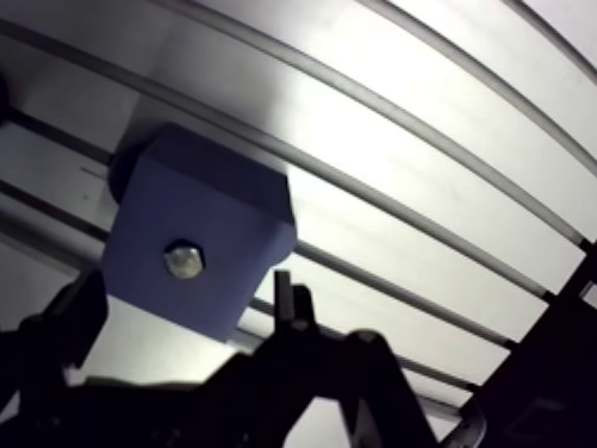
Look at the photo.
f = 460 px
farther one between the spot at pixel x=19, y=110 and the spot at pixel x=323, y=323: the spot at pixel x=323, y=323
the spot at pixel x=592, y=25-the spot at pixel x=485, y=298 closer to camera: the spot at pixel x=592, y=25
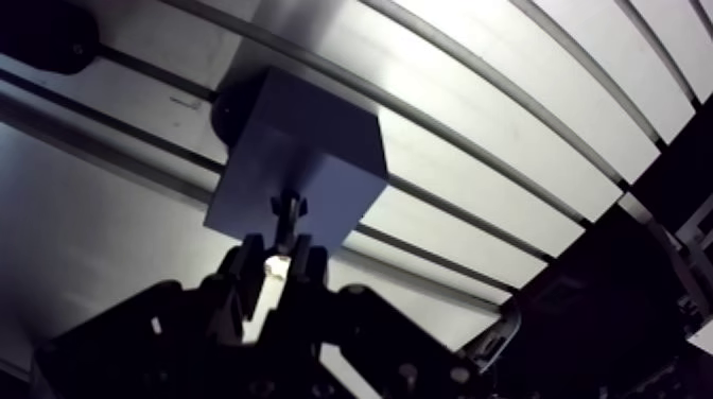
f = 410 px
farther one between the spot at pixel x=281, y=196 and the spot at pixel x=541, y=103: the spot at pixel x=541, y=103
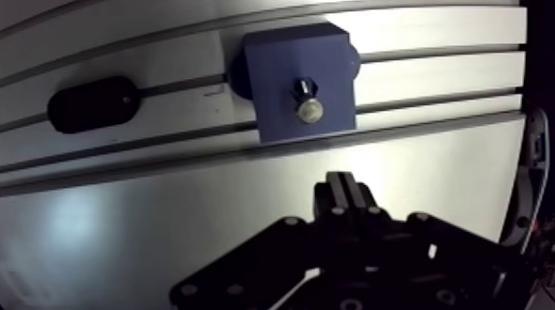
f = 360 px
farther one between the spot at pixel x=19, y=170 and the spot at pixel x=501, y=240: the spot at pixel x=501, y=240
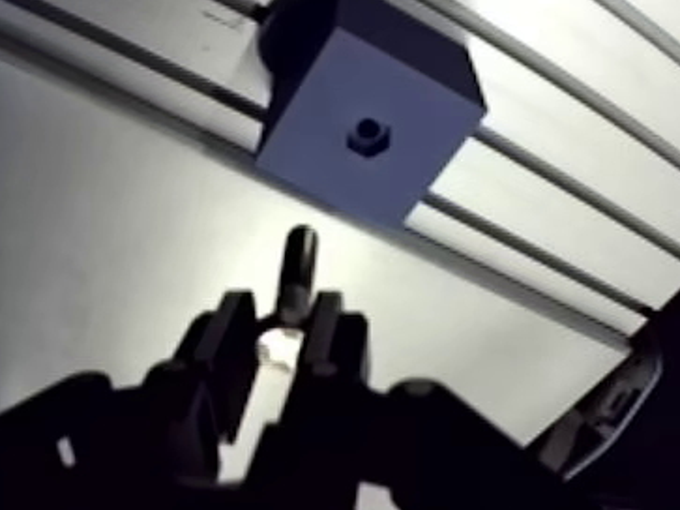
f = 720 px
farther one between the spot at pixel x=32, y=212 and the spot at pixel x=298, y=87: the spot at pixel x=32, y=212
